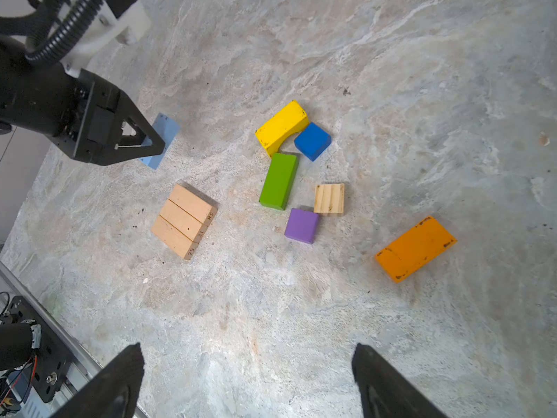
> Which way, left or right, should the dark-blue cube at pixel (311,140) be dragged across the image to reach the orange bar at pixel (414,247)?
Right.
> Would the robot find the small tan block at pixel (329,198) narrow enough for its fingers, which open to 4 cm?
Yes.
> Is the dark-blue cube at pixel (311,140) too wide for fingers limited to a 4.6 cm opening?
No.
> Can you confirm whether the green bar at pixel (278,181) is narrower than 2 cm?
No.
> The orange bar at pixel (414,247) is the target. Which way does the yellow bar at pixel (280,125) have to move in the image to reach it, right or left?
Right.
